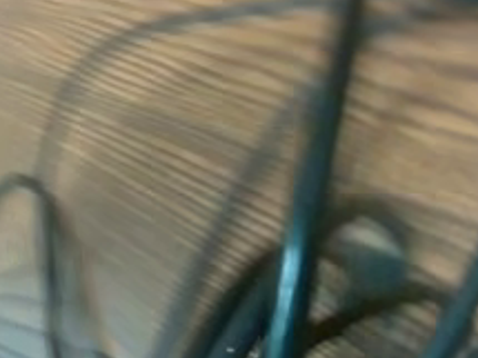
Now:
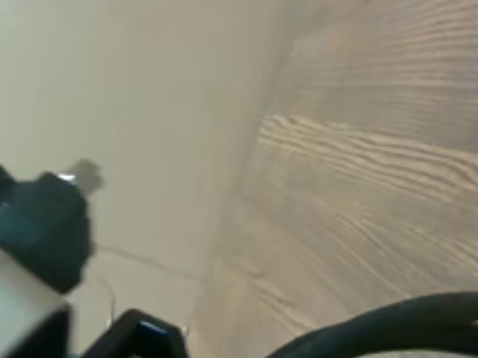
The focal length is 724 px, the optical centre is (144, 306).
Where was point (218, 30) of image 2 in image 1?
out of view
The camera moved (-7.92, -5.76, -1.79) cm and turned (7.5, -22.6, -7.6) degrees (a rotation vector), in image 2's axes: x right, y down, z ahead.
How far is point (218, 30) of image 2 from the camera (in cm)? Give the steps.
Match in image 1: out of view, so can't triangulate
Depth by eye ≈ 87.6 cm
